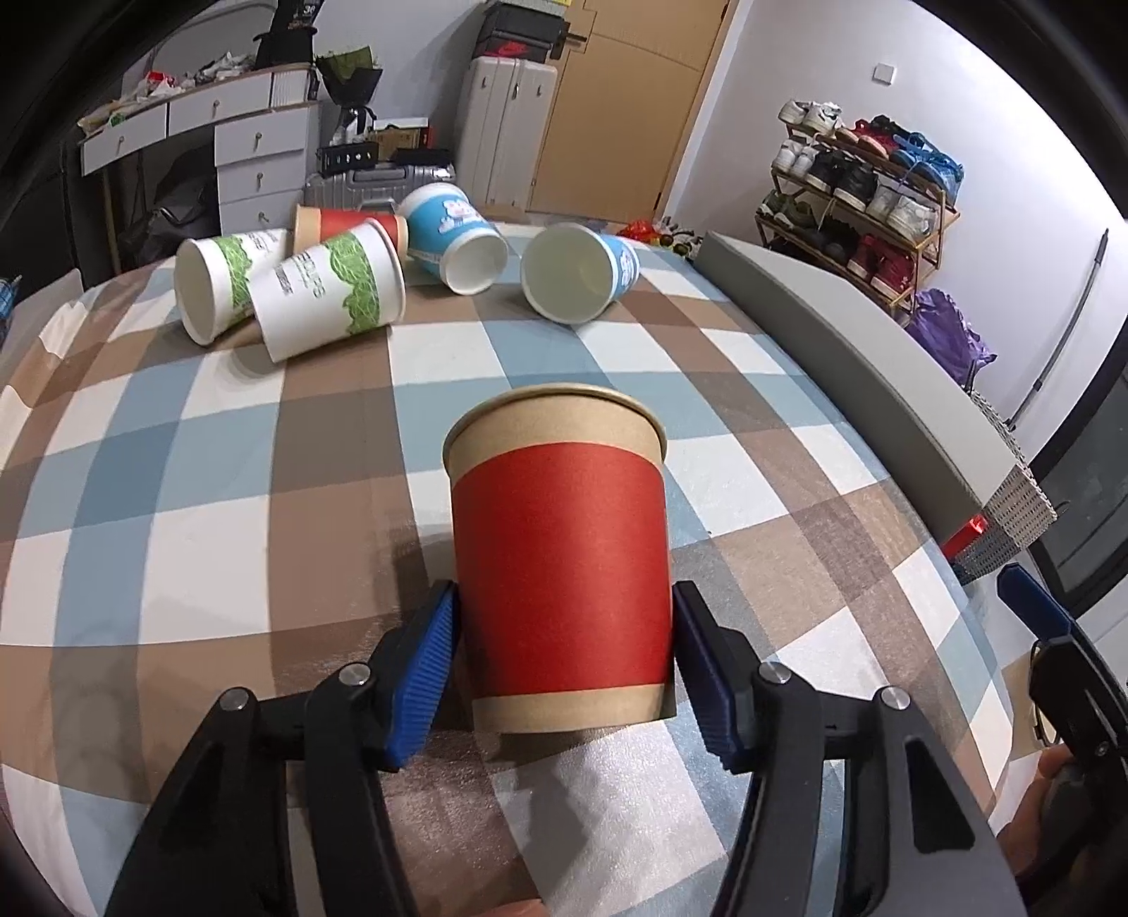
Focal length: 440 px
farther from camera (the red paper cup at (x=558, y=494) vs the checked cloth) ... the checked cloth
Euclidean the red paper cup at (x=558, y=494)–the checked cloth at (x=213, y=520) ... 15.0 cm
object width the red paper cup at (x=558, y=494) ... 5.4 cm
